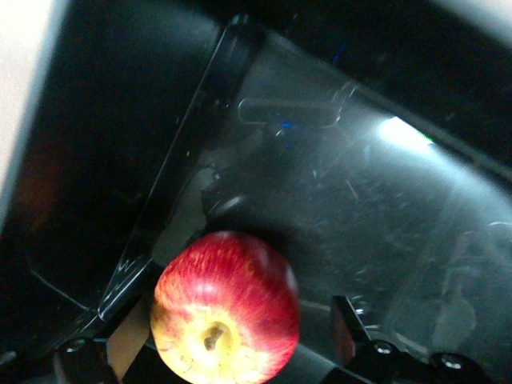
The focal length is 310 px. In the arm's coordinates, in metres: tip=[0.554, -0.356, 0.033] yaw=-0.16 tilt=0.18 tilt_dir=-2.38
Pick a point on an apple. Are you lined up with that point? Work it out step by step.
Apple: at (226, 308)
Going straight down, the gripper lands at: (239, 312)
Error right in the picture ≈ 0.000 m
Error up in the picture ≈ 0.022 m
Picture right, in the arm's axes = (cos(yaw), sin(yaw)) = (cos(-0.16), sin(-0.16)) = (0.987, -0.159)
Picture up, in the arm's axes = (-sin(yaw), cos(yaw)) = (0.159, 0.987)
Move = error right * picture right + error up * picture up = 0.000 * (0.987, -0.159) + 0.022 * (0.159, 0.987) = (0.003, 0.022) m
Target = tip + move = (0.554, -0.356) + (0.003, 0.022) = (0.557, -0.334) m
Length of the move = sqrt(0.003^2 + 0.022^2) = 0.022 m
Lined up (within 0.02 m)? 0.022 >= 0.02, so no
